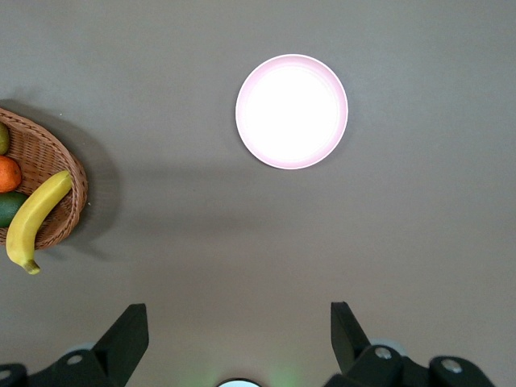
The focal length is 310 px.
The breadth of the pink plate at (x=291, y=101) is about 19.5 centimetres.
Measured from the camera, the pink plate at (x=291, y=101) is 55.5 centimetres away.
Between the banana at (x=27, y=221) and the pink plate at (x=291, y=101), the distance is 51.9 centimetres.
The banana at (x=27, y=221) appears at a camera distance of 55.5 centimetres.
